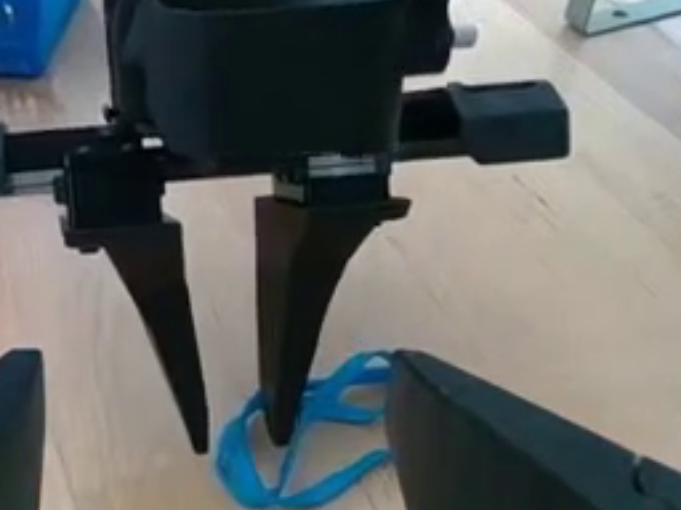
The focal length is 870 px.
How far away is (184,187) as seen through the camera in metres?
0.351

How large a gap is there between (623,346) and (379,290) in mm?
81

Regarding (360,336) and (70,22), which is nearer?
(360,336)

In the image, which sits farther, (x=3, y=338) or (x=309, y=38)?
(x=3, y=338)

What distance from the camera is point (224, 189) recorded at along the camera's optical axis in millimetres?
352

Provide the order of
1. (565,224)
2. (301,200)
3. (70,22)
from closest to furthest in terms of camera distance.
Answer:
(301,200) < (565,224) < (70,22)

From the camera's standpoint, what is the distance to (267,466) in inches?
10.46

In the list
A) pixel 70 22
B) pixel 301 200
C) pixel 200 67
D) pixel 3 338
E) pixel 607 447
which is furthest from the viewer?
pixel 70 22

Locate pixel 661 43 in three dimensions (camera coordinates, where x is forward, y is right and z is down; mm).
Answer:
(450, 147, -101)

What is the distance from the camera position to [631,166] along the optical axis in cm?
38.3

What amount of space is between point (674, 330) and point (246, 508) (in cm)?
16.0

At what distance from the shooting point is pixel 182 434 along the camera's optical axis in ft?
0.883

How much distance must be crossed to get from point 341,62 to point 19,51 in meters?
0.266

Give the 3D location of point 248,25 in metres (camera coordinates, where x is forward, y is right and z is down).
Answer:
(0.156, -0.017, -0.042)

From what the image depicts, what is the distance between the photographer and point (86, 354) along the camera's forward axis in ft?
0.939

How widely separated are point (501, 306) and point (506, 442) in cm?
24.2

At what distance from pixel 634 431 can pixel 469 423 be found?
8.56 inches

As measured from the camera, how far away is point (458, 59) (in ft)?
1.407

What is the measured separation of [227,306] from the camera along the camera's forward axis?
0.308 m

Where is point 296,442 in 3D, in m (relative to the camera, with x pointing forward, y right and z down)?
(0.270, -0.015, 0.058)

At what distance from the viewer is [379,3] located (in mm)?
165

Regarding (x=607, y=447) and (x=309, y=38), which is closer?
(x=607, y=447)
